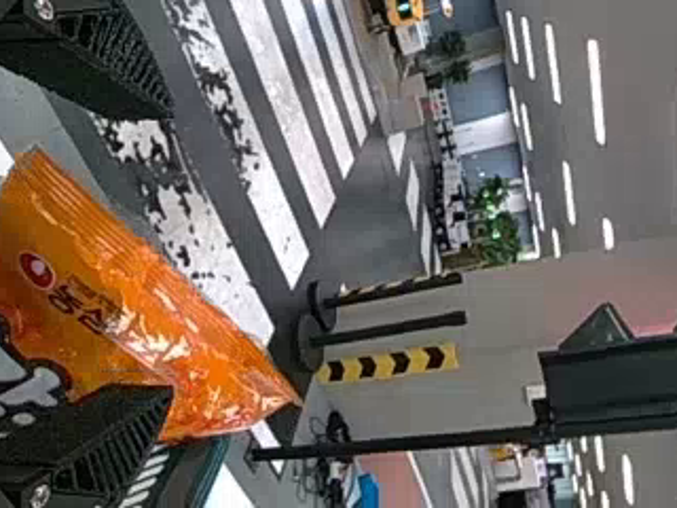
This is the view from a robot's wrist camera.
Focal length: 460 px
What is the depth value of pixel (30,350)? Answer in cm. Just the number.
17.7

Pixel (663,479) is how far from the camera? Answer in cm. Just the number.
589.5

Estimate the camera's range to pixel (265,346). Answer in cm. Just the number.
216.8

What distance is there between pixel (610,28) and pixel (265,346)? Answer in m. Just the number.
4.800

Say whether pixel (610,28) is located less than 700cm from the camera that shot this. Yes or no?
yes

